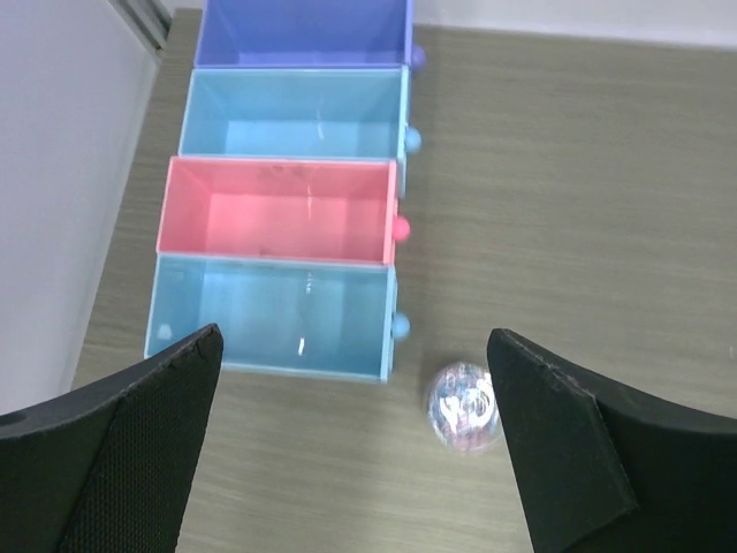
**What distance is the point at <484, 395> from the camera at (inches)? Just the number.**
11.5

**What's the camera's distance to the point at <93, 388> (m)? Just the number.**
0.092

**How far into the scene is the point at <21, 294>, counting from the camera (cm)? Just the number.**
34.7

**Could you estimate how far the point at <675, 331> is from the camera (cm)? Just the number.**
34.5

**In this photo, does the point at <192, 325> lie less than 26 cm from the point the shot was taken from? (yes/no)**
no

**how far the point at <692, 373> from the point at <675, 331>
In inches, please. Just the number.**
1.3

